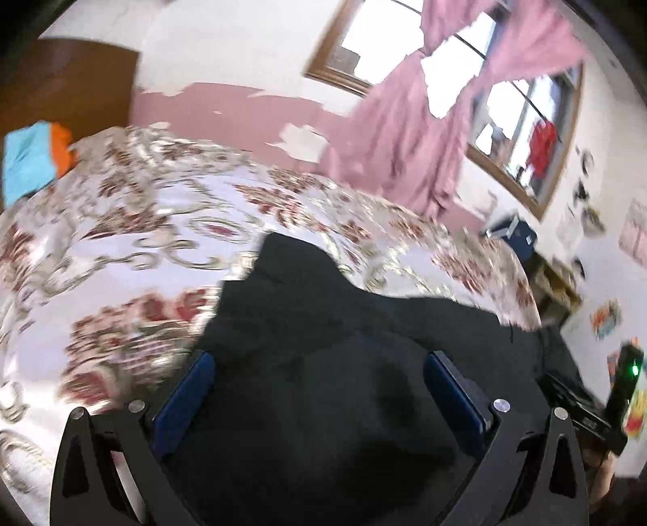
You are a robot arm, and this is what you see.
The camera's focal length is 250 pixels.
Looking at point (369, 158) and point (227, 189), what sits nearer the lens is point (227, 189).
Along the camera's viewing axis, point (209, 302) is 18.3 centimetres out.
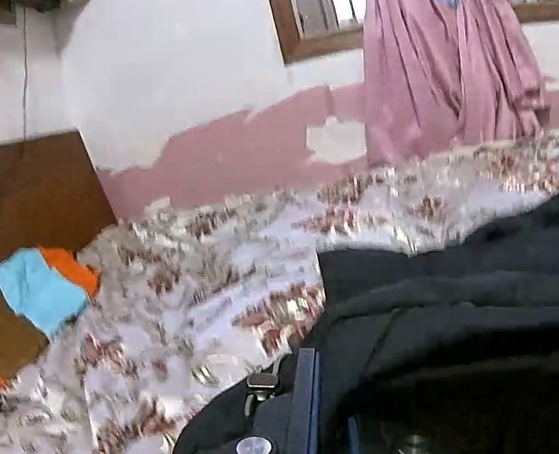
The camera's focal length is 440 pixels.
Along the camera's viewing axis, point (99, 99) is 170.3 centimetres out.
